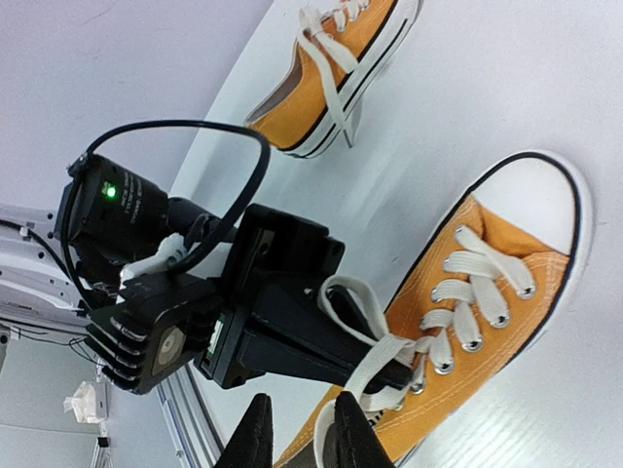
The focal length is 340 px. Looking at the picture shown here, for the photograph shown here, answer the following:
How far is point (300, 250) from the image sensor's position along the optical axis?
182mm

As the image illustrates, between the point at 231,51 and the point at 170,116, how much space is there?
170mm

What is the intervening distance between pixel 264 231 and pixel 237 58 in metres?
0.544

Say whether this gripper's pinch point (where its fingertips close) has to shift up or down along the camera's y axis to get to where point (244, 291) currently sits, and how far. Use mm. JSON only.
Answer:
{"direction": "up", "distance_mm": 24}

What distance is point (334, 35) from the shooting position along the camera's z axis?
0.271m

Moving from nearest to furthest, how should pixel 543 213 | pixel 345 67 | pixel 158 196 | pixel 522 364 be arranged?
pixel 543 213 < pixel 522 364 < pixel 158 196 < pixel 345 67

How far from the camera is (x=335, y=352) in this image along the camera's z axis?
0.469 feet

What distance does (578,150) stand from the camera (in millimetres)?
149

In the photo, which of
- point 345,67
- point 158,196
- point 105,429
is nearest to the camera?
point 158,196

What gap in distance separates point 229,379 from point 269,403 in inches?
3.29

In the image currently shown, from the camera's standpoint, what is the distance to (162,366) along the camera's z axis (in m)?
0.106

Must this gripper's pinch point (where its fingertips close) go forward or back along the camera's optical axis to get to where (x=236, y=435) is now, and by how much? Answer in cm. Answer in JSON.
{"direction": "back", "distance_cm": 2.4}

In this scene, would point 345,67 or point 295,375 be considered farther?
point 345,67

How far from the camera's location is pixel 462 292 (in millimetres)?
143

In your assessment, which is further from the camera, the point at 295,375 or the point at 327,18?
the point at 327,18

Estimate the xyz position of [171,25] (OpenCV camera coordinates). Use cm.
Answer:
(-23.7, -37.4, 49.0)

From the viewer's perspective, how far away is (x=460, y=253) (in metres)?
0.152

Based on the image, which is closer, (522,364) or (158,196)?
(522,364)

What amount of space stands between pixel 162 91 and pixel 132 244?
48.7 centimetres

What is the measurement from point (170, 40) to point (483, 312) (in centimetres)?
62.3

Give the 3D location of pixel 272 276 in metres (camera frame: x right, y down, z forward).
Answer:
(-0.015, 0.019, 0.156)

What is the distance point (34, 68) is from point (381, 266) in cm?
63.8

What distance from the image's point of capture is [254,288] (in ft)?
0.515

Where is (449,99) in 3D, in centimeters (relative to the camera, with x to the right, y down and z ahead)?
(11.0, -10.2, 22.5)

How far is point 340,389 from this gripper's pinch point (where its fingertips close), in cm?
9.1

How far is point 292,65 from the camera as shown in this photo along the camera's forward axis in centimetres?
28.9

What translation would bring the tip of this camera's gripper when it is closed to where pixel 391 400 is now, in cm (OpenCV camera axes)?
(3.8, 2.4, 4.3)
